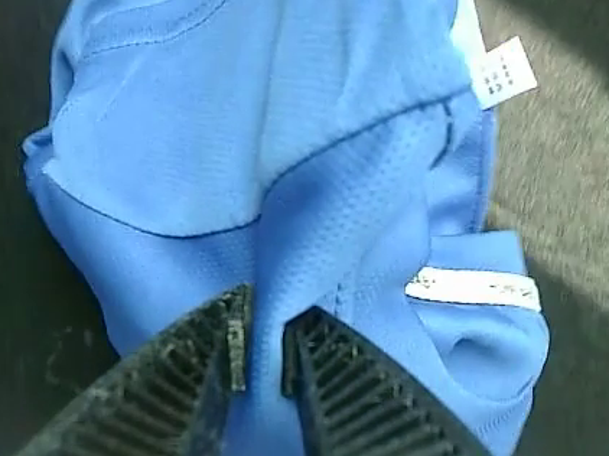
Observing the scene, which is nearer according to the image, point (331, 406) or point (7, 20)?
point (331, 406)

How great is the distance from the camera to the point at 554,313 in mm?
277

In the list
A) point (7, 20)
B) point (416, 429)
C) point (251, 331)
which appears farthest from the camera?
point (7, 20)

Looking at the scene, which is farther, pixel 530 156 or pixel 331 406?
pixel 530 156

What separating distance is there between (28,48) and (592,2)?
0.713 feet

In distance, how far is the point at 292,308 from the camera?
0.431 ft

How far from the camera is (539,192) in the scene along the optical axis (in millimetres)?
265

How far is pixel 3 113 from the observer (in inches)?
10.17

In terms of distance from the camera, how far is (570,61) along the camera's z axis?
0.833ft

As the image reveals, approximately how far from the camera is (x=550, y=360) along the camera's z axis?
0.924 ft

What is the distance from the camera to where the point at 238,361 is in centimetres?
12.3

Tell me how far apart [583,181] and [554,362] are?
78 millimetres

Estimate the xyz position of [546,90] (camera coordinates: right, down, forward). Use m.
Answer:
(0.094, -0.054, 0.256)

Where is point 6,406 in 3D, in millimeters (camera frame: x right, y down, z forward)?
(-131, 78, 289)

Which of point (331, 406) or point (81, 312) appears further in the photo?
point (81, 312)

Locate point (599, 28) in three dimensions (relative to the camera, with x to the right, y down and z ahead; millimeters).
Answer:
(112, -76, 251)

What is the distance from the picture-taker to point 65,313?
0.28 meters

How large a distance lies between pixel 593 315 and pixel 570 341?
14mm

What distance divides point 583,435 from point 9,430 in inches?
9.88

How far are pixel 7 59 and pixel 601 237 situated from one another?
0.25m

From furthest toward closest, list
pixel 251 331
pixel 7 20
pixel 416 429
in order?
1. pixel 7 20
2. pixel 251 331
3. pixel 416 429

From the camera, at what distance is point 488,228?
0.27m

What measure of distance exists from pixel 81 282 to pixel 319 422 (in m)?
0.20
